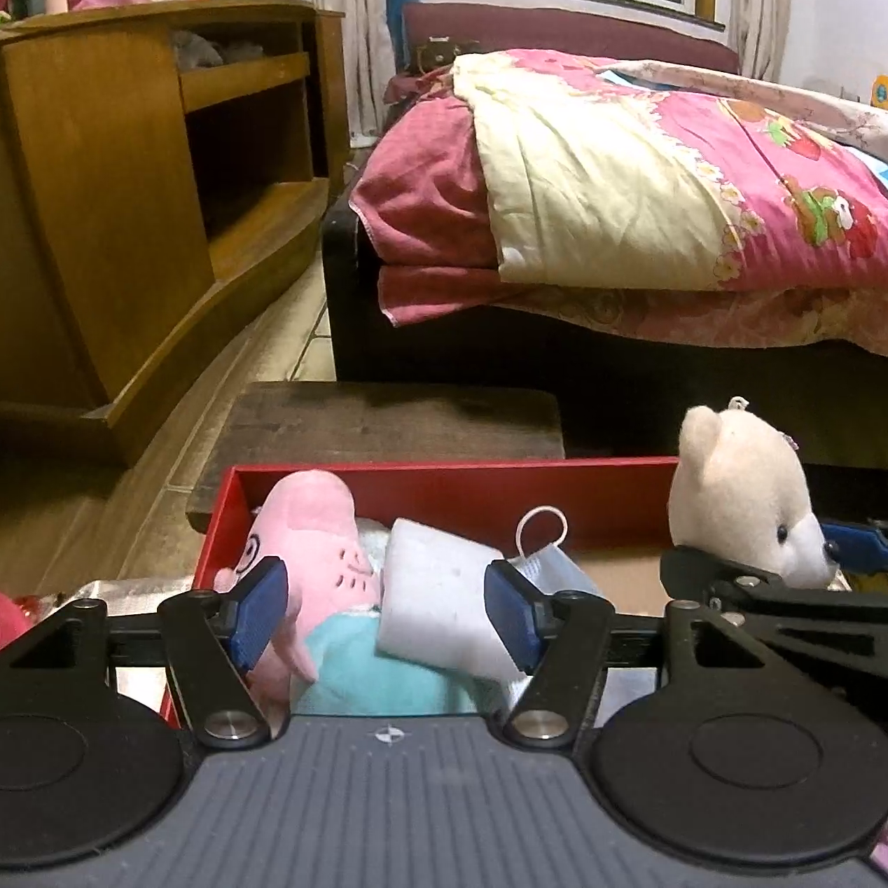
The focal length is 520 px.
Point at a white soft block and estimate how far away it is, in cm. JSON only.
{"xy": [434, 618], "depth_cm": 17.7}
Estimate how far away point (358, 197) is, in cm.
37.0
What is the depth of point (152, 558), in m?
0.611
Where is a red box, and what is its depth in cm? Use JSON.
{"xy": [613, 501], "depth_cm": 27.9}
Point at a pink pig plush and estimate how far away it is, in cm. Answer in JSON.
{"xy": [306, 519], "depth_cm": 22.9}
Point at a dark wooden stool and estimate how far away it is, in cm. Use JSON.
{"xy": [279, 421], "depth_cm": 41.3}
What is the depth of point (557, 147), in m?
0.324
